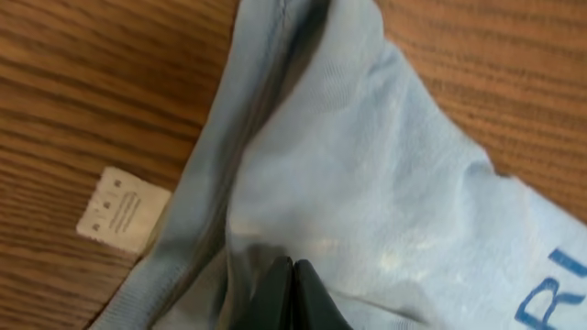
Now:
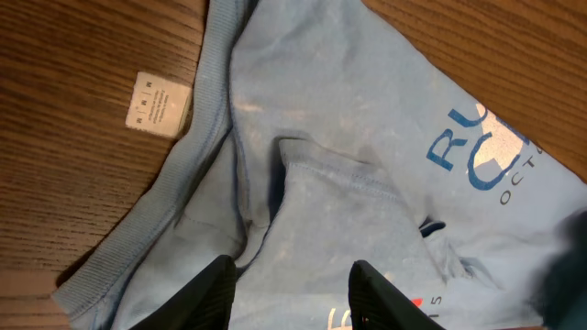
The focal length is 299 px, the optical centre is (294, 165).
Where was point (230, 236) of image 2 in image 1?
out of view
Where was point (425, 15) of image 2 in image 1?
[560, 156]
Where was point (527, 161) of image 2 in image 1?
out of view
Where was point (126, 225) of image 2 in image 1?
out of view
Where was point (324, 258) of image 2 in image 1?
out of view
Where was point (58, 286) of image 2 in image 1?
out of view
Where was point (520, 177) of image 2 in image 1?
out of view
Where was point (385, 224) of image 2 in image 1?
out of view
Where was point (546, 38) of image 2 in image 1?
out of view
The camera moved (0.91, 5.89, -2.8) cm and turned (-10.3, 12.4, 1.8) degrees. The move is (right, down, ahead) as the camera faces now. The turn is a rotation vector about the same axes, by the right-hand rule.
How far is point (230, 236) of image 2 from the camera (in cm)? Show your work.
Same point in image 1: out of view, so can't triangulate
Depth ~ 16.9 cm
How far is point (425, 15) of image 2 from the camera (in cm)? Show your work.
Same point in image 1: (560, 156)
Lens distortion: small
Corrected for the turn = (560, 156) rotated by (10.3, -12.4, -1.8) degrees = (465, 100)
Disparity in y = 100 - 15 = 85 px
Pixels from centre = 100 - 165 = -65 px
Depth = (focal length * move down - pixels from centre * move ahead) / disparity = (299 * 5.89 - (-65) * (-2.8)) / 85 = (1761.11 - 182) / 85 = 1579.11 / 85 = 18.6 cm
